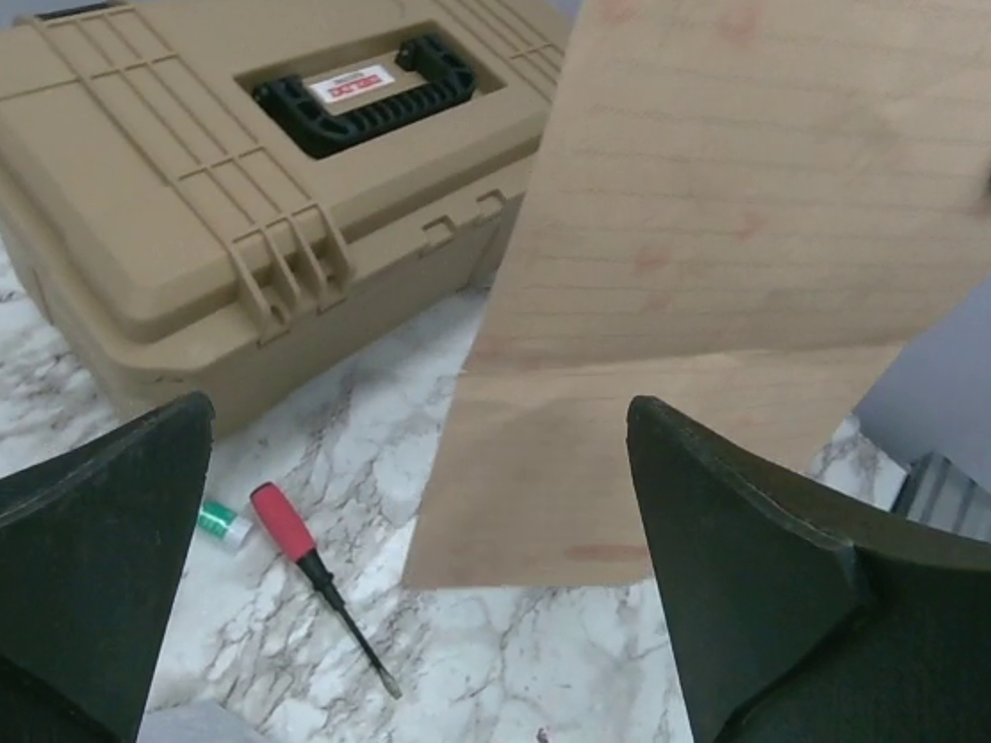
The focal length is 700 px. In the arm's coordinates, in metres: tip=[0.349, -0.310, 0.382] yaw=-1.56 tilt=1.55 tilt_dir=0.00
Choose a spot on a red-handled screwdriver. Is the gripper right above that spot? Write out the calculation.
Red-handled screwdriver: at (275, 510)
Going straight down, the gripper lands at: (271, 711)
Error right in the image ≈ -0.017 m
Error up in the image ≈ 0.116 m
Image right, in the arm's axes = (cos(yaw), sin(yaw)) = (cos(-1.56), sin(-1.56)) = (0.011, -1.000)
Image up, in the arm's axes = (-sin(yaw), cos(yaw)) = (1.000, 0.011)
Move = error right · image right + error up · image up = -0.017 · (0.011, -1.000) + 0.116 · (1.000, 0.011) = (0.116, 0.018) m
New position = tip + move = (0.349, -0.310) + (0.116, 0.018) = (0.465, -0.292) m
Distance to move = √(0.116² + 0.018²) = 0.117 m
Lined up (within 0.02 m)? 0.117 ≥ 0.02, so no
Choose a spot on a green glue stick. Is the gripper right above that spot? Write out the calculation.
Green glue stick: at (220, 521)
Going straight down, the gripper lands at: (271, 711)
Error right in the image ≈ -0.051 m
Error up in the image ≈ 0.107 m
Image right, in the arm's axes = (cos(yaw), sin(yaw)) = (cos(-1.56), sin(-1.56)) = (0.011, -1.000)
Image up, in the arm's axes = (-sin(yaw), cos(yaw)) = (1.000, 0.011)
Move = error right · image right + error up · image up = -0.051 · (0.011, -1.000) + 0.107 · (1.000, 0.011) = (0.106, 0.052) m
New position = tip + move = (0.349, -0.310) + (0.106, 0.052) = (0.455, -0.258) m
Distance to move = √(0.106² + 0.052²) = 0.118 m
Lined up (within 0.02 m)? 0.118 ≥ 0.02, so no
